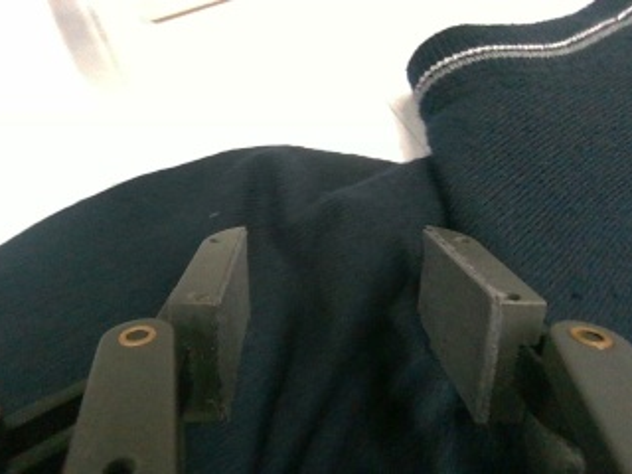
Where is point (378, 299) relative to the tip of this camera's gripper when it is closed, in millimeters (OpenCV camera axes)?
(12, 7, -8)

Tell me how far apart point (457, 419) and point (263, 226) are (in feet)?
0.233

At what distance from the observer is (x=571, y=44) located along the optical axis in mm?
163

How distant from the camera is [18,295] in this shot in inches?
4.50

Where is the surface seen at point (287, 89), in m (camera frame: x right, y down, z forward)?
(-0.012, -0.059, 0.172)

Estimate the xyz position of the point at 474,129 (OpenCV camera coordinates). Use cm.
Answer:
(5.0, -3.4, 13.9)

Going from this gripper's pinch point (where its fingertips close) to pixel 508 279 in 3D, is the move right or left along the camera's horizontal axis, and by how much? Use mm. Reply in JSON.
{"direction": "right", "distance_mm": 31}

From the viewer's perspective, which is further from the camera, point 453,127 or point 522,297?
point 453,127

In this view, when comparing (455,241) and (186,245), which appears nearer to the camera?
(455,241)

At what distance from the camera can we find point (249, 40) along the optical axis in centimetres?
18.3

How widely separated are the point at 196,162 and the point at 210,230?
3.4 centimetres

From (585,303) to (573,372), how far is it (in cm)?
5.5

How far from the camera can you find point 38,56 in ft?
0.576

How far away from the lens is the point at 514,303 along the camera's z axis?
7.0cm

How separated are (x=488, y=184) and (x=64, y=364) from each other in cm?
12.4

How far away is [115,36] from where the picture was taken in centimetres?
18.2

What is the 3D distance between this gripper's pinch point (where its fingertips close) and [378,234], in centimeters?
1.6

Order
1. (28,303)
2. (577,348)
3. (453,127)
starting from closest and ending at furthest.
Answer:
(577,348) < (28,303) < (453,127)

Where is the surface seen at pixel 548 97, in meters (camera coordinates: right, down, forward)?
(0.077, -0.046, 0.146)

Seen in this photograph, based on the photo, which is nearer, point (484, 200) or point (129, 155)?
point (484, 200)

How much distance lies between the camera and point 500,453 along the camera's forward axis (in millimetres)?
88

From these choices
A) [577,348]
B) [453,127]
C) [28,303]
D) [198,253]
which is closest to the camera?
[577,348]

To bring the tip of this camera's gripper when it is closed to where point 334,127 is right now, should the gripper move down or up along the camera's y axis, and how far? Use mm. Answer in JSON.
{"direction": "up", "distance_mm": 50}

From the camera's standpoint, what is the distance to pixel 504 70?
5.79 inches

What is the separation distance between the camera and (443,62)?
0.152 meters

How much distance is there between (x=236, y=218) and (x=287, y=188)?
0.062 feet

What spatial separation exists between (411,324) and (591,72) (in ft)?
0.403
